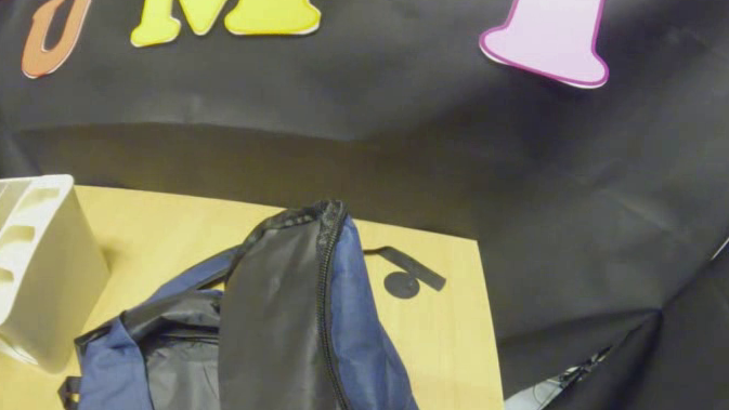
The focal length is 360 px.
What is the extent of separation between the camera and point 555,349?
2.309ft

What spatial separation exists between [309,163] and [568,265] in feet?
1.63

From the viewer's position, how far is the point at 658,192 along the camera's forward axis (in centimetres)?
43.6

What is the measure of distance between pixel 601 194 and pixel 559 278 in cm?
21.7

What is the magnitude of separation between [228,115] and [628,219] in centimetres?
67.4

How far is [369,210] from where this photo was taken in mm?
639

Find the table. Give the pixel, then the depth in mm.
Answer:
(439,334), 458 mm

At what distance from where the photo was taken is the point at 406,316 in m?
0.48

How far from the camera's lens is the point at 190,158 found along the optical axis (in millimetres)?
616

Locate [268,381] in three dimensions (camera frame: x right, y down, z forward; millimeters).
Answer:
(-50, 96, 152)

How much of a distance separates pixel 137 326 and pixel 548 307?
73.1 cm

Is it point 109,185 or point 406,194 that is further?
point 109,185

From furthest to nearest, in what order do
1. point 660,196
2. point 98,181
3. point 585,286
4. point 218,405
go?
point 98,181
point 585,286
point 660,196
point 218,405

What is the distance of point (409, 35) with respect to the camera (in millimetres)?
426

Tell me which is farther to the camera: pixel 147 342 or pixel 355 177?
pixel 355 177

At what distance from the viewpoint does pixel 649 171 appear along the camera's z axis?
0.43 metres

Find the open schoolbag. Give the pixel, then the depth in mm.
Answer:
(276, 356), 156 mm

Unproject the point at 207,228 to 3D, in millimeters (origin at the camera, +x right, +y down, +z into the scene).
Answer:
(-283, 33, 608)

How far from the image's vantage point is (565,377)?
0.95m
